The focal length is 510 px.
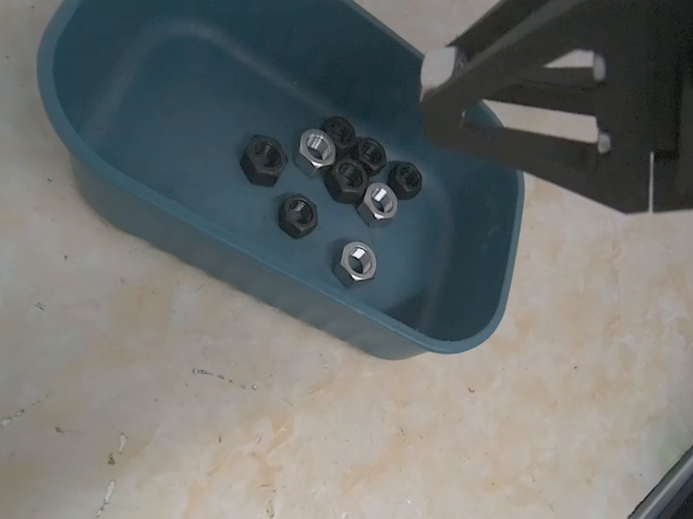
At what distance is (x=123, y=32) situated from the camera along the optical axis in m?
0.30

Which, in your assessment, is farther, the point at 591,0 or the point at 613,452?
the point at 613,452

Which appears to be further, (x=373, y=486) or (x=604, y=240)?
(x=604, y=240)

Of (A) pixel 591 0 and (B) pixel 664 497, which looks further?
(B) pixel 664 497

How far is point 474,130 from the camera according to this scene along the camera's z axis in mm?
184

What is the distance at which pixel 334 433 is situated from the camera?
279mm

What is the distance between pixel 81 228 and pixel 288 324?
0.12 m

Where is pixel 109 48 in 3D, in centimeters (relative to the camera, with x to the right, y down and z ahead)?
(-12.3, -10.0, 28.7)

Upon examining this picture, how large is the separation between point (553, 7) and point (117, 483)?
238mm

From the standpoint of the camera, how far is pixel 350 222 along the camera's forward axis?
0.33 metres

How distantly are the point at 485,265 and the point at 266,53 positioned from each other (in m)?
0.18

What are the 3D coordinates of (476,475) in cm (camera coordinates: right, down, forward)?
(8.4, 13.1, 31.1)

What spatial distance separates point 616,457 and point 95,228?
1.269 ft

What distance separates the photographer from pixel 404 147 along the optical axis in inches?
14.11

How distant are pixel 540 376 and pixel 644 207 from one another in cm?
23.5

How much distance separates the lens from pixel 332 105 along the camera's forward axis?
0.35 m

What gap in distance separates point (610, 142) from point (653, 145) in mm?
11

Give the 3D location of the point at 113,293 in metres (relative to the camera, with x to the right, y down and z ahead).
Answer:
(-0.116, 0.018, 0.255)

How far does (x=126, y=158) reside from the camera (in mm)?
283

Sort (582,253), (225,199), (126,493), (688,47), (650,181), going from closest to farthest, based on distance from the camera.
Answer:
(688,47), (650,181), (126,493), (225,199), (582,253)

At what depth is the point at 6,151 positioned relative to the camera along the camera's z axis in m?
0.26

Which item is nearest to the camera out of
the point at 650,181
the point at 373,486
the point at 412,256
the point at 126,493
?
the point at 650,181

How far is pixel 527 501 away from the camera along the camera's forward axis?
32.1 centimetres
